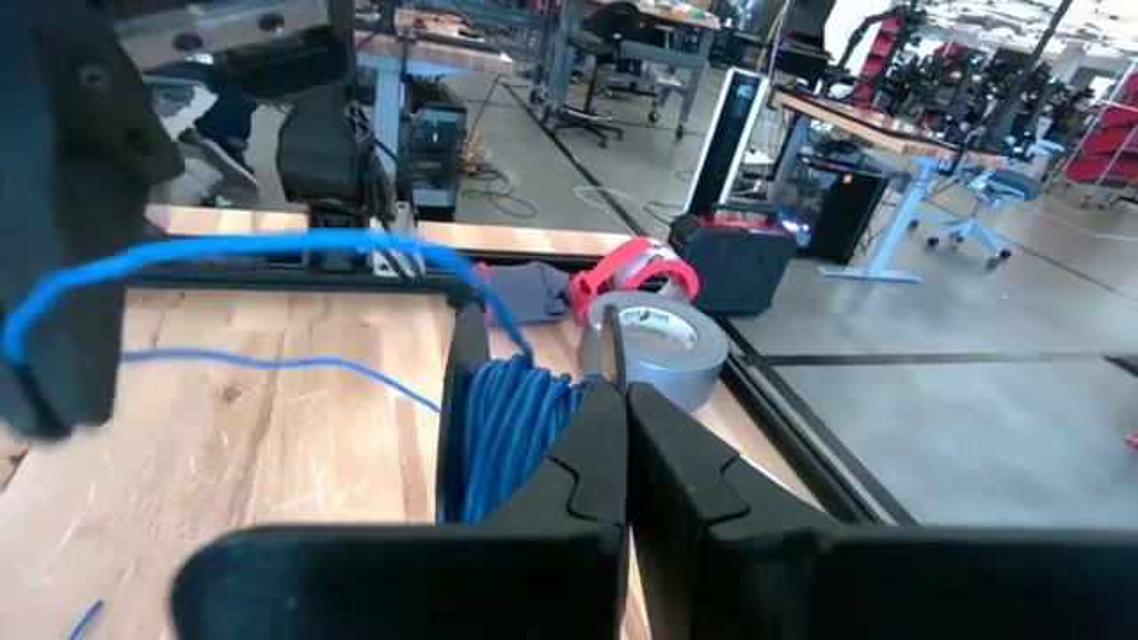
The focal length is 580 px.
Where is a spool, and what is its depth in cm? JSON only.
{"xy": [673, 338], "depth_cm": 53.5}
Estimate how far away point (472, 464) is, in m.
0.103
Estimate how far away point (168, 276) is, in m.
0.518
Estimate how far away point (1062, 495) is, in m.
1.848
